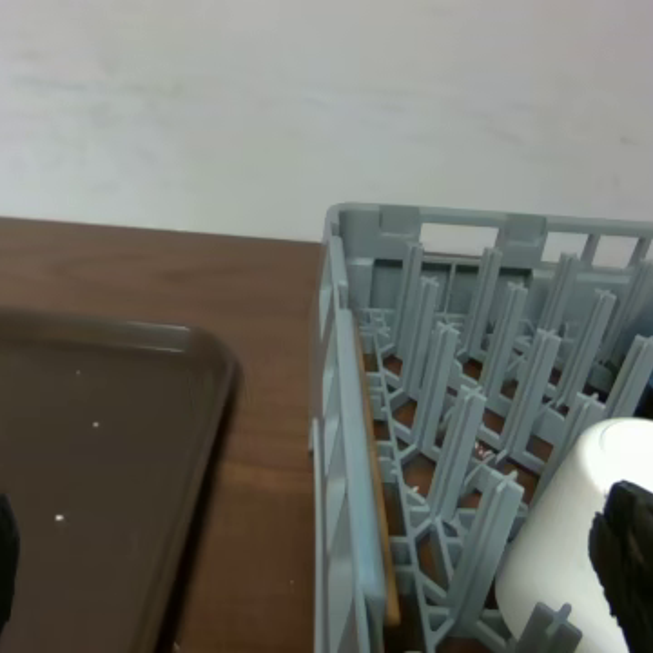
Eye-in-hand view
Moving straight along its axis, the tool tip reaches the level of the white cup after 9.8 centimeters.
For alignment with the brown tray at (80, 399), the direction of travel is left.
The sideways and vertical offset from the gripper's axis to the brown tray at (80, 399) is 13.8 centimeters left and 12.7 centimeters down.
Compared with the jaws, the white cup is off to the right.
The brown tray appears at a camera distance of 37.2 centimeters.
